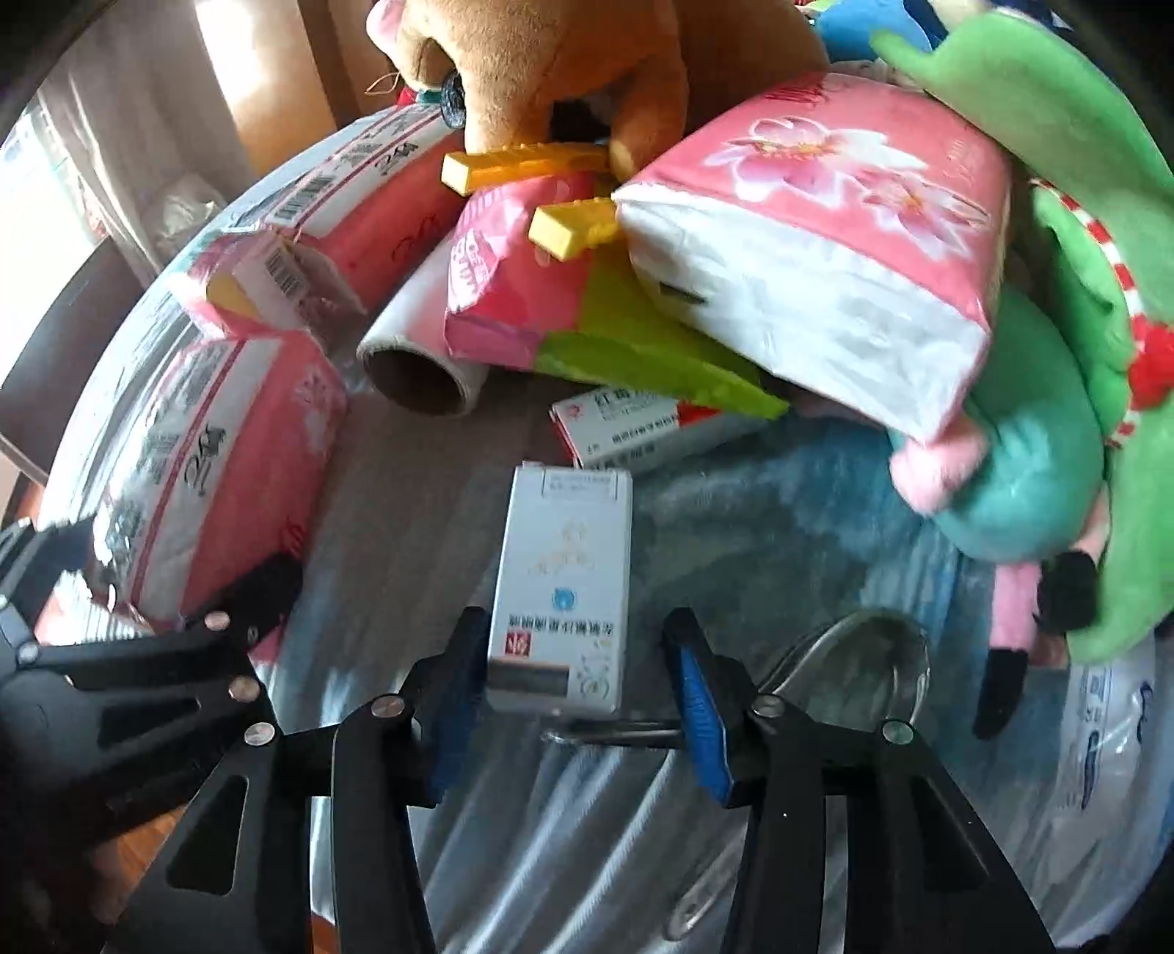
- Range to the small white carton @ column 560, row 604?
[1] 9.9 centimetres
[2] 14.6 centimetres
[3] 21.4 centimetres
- 1
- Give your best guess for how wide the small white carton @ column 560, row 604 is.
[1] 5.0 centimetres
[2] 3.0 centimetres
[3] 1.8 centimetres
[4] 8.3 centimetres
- 2
